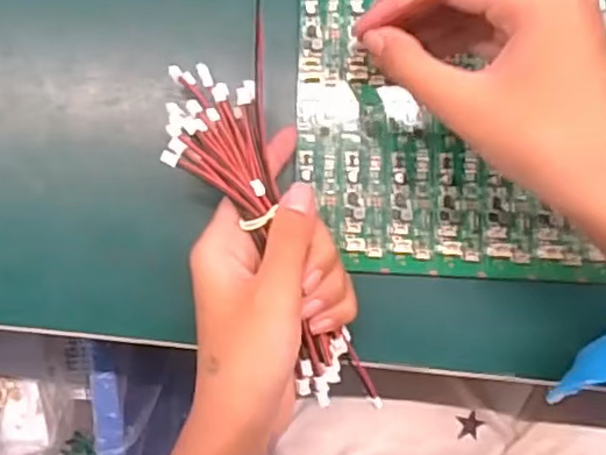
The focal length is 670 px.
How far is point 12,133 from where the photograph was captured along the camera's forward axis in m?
0.334

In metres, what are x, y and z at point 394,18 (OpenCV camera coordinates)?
(0.036, -0.088, 0.287)

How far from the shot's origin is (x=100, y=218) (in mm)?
338

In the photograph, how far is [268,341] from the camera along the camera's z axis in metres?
0.278

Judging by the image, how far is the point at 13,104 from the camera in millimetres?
334

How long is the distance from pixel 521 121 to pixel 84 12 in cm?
22.3

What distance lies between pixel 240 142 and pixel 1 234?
142 mm

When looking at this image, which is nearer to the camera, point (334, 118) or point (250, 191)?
point (250, 191)

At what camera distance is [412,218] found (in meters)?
0.338

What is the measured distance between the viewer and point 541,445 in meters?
0.495

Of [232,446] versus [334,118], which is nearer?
[232,446]

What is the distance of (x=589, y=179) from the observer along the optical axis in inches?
10.43

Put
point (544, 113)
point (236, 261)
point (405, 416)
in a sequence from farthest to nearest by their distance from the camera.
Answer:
point (405, 416)
point (236, 261)
point (544, 113)

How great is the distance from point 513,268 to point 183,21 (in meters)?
0.204

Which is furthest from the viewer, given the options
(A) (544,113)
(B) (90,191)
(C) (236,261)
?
(B) (90,191)

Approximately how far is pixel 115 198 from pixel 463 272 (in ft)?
0.576

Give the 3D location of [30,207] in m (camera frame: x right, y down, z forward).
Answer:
(-0.146, -0.010, 0.335)

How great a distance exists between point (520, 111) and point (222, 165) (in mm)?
122

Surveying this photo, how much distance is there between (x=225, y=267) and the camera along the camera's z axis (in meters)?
0.290

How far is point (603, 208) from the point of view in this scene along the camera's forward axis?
0.266 metres

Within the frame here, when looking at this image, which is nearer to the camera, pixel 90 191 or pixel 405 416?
pixel 90 191

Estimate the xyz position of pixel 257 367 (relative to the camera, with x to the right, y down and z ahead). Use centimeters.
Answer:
(-2.0, 5.7, 27.7)
